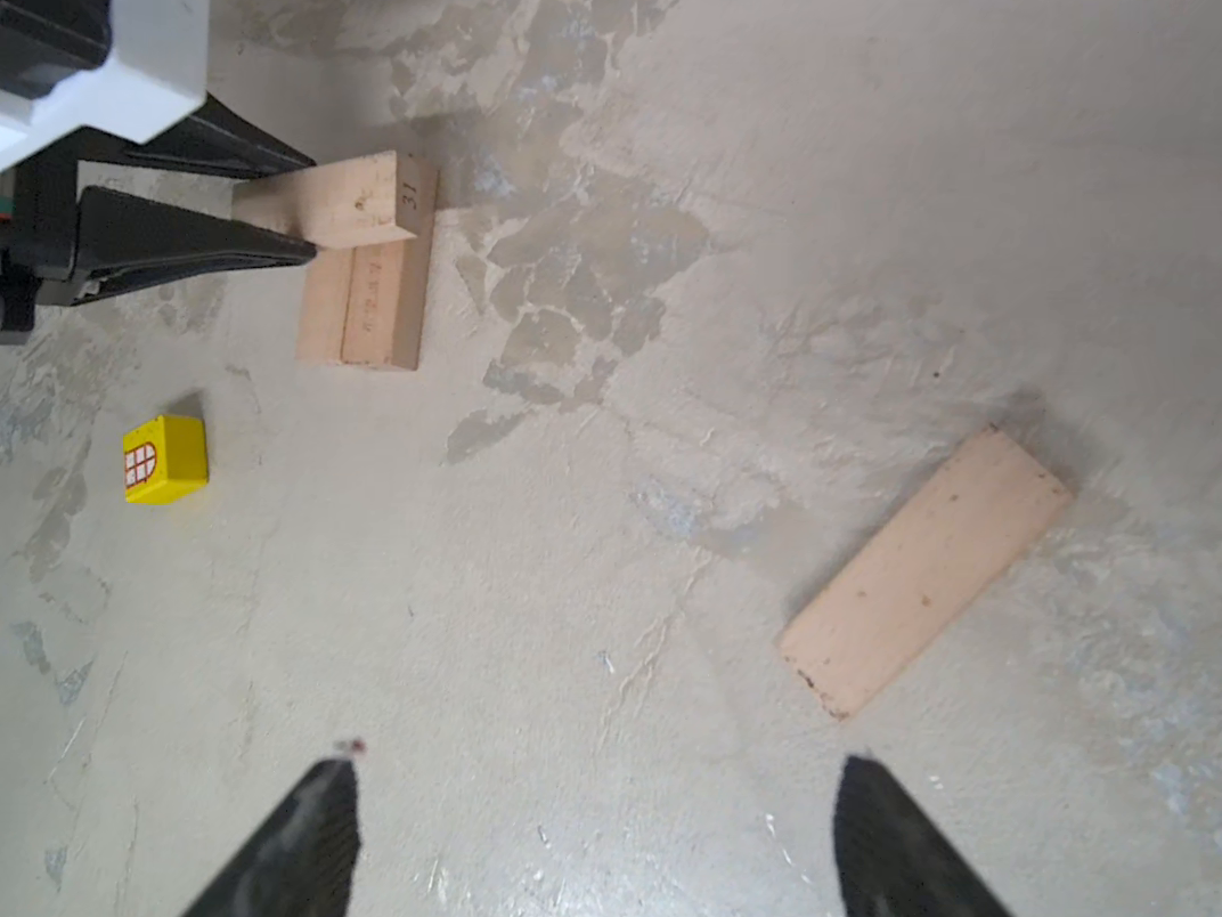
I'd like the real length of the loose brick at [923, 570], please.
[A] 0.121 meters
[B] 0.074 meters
B
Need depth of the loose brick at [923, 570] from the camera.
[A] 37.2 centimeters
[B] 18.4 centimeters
B
